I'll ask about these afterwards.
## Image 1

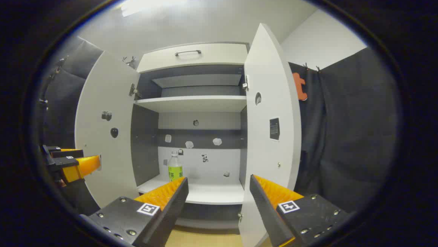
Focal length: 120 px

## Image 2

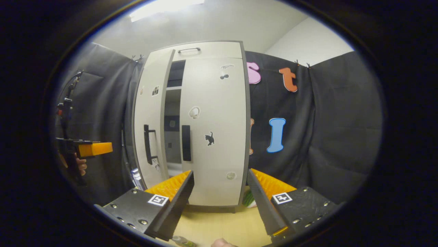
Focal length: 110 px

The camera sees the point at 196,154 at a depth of 0.409 m.
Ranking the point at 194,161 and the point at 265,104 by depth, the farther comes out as the point at 265,104.
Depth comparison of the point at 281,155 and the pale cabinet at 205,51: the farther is the point at 281,155.
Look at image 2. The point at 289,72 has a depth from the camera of 0.746 m.
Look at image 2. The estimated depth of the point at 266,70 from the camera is 0.745 m.
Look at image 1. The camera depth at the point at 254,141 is 0.328 m.
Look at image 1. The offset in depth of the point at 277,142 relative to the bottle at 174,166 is -0.310 m.
